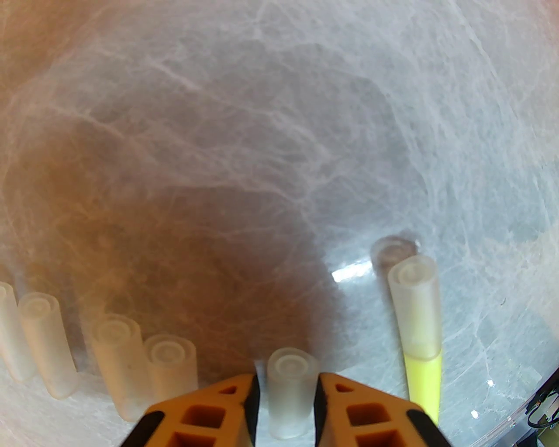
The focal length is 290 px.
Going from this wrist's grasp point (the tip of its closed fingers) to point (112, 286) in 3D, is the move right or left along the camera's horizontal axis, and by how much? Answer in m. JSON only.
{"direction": "left", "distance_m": 0.040}

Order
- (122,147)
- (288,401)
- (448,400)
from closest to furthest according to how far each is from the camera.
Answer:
(122,147), (288,401), (448,400)

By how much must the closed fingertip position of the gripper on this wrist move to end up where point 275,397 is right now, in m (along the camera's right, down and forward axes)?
(0.004, 0.008, -0.006)

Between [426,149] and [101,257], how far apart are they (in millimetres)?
94

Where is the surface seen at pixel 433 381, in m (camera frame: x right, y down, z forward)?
(0.062, 0.058, 0.092)

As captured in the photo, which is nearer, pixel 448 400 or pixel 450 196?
pixel 450 196

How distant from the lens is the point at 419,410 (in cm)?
6.0

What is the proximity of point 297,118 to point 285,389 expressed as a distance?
3.06 inches

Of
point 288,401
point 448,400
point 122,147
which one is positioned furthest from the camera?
point 448,400

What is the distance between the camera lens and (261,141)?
0.065m

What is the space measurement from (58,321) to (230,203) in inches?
2.57

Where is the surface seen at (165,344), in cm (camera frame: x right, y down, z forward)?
(-3.2, 3.1, 7.5)

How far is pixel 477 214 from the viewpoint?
3.29 inches

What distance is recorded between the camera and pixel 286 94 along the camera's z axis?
2.43 inches

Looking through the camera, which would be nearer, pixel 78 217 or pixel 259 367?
pixel 78 217

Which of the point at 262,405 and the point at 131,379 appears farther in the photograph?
the point at 262,405

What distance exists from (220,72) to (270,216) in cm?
3.7

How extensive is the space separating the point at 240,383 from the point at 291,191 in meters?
0.056

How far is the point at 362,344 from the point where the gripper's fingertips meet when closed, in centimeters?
3.5

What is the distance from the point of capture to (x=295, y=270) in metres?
0.078

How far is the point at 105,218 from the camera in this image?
0.064 meters

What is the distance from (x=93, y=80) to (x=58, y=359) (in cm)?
8.4

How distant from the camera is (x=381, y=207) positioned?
7.6 centimetres

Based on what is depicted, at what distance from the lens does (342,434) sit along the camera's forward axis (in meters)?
0.055

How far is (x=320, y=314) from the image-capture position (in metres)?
0.085

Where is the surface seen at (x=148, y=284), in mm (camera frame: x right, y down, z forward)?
(-34, 13, 72)

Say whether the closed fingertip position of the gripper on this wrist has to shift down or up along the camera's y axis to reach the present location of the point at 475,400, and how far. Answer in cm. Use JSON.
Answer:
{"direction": "down", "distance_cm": 7.2}
